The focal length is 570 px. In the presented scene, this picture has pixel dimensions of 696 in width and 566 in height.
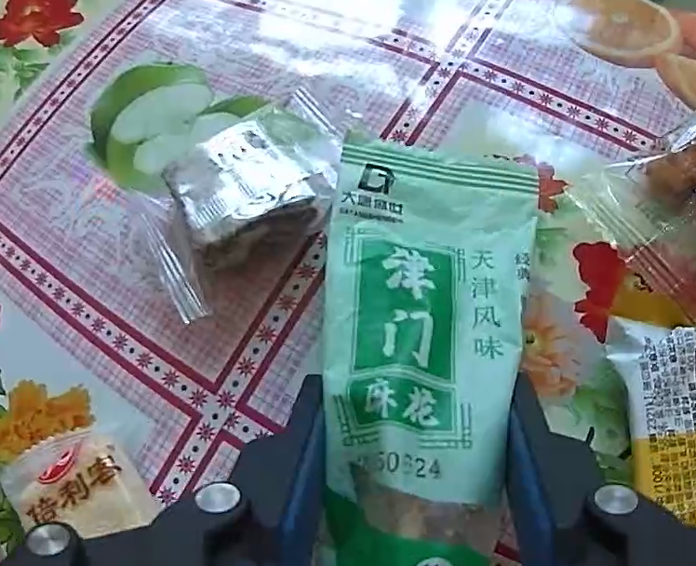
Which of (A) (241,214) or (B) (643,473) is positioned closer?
(B) (643,473)

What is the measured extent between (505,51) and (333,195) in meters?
0.079

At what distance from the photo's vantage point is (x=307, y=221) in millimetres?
143

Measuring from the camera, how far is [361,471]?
0.339ft

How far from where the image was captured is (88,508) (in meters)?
0.109

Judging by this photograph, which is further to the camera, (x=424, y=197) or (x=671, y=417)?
(x=424, y=197)

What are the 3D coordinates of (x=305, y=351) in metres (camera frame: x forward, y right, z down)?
(0.135, -0.010, 0.016)

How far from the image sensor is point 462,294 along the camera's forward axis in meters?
0.117

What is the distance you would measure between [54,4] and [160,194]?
0.115 m

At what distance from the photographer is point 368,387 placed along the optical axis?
10.8 centimetres

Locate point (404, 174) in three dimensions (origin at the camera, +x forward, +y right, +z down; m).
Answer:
(0.131, 0.013, -0.025)

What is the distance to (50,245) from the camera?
15.8 centimetres

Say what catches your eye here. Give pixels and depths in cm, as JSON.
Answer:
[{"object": "green snack packet", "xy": [418, 343], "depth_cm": 11.2}]

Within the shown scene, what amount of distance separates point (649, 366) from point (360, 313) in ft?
0.206

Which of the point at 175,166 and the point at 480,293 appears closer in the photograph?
the point at 480,293

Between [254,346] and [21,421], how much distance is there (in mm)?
72

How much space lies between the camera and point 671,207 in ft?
0.434

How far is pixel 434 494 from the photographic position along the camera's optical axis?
0.099 metres
